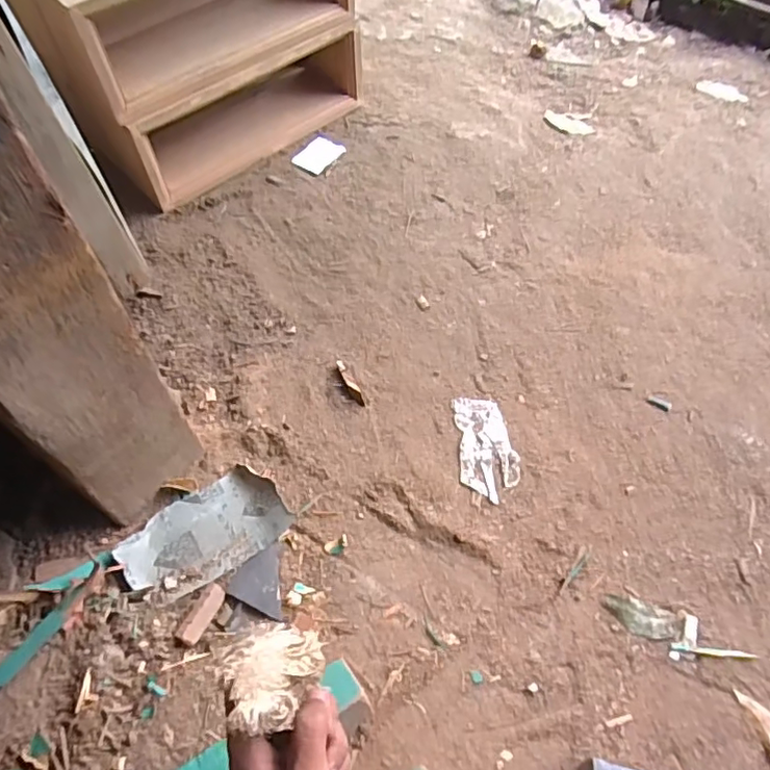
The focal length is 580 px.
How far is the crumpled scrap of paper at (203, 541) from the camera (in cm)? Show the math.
Edge pixels: (124, 582), (278, 493)
Actual size ≈ 18.6 cm
Apparent size = sqrt((278 - 124)^2 + (582 - 493)^2) = 178 px
Depth = focal length * actual size / apparent size = 580 * 18.6 / 178 = 60.6 cm
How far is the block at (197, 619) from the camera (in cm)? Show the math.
Edge pixels: (219, 585), (182, 645)
Actual size ≈ 6.8 cm
Apparent size = sqrt((219 - 182)^2 + (645 - 585)^2) = 70 px
Depth = focal length * actual size / apparent size = 580 * 6.8 / 70 = 56.3 cm
